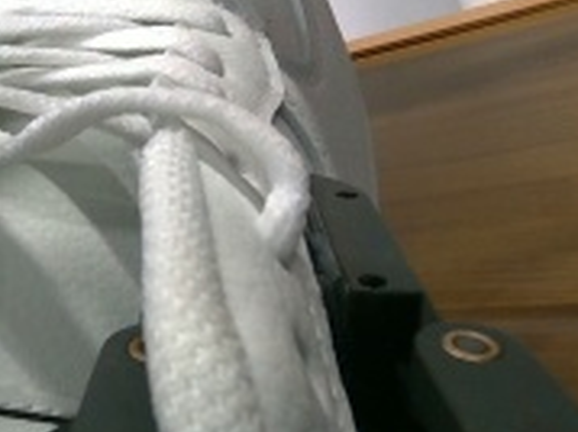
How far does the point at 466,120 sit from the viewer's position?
0.282 metres

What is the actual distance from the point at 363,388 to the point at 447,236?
14.6 cm

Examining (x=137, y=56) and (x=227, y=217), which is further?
(x=137, y=56)

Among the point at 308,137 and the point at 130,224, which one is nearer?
the point at 130,224

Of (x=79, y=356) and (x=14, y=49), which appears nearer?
(x=79, y=356)

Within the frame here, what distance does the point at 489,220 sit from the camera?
0.732 feet

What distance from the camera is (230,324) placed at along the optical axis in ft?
0.236

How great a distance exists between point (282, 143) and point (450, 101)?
0.702ft

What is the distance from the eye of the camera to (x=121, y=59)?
129 millimetres

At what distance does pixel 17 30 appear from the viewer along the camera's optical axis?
0.438 feet

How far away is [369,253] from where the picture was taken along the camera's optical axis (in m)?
0.091

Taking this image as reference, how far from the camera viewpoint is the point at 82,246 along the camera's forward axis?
0.113 m

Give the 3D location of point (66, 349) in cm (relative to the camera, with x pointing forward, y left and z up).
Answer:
(10.6, 3.4, -2.1)

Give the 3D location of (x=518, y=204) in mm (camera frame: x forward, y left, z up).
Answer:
(223, -69, 4)

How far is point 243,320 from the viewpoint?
0.074m

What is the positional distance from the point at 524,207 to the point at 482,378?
0.521 feet

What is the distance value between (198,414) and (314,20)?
0.427 ft

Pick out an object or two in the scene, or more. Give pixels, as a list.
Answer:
- thick lace (214, 353)
